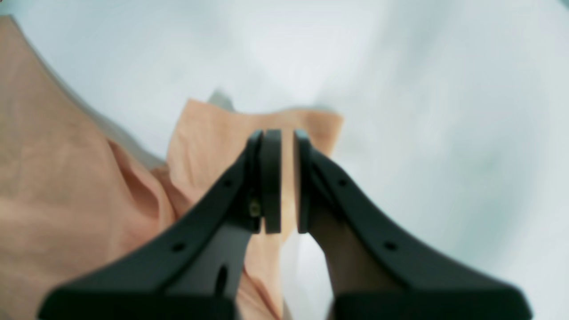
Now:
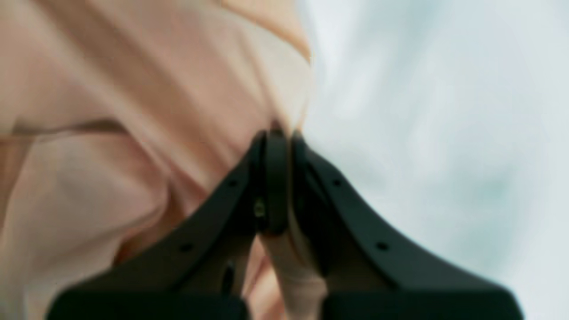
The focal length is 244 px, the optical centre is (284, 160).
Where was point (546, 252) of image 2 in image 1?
out of view
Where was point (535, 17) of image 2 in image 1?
out of view
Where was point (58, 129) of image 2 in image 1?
out of view
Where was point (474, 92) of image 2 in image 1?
out of view
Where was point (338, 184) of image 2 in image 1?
on the gripper
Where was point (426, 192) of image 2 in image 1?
out of view
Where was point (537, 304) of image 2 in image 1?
out of view
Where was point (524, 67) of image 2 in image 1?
out of view
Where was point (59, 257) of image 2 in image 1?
out of view
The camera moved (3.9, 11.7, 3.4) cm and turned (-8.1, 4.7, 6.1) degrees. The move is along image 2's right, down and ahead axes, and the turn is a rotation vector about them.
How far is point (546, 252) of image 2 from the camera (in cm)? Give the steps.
Same point in image 1: out of view, so can't triangulate
Depth by eye ≈ 13.6 cm
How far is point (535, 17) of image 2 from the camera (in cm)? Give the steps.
Same point in image 1: out of view, so can't triangulate
Depth by eye ≈ 13.9 cm
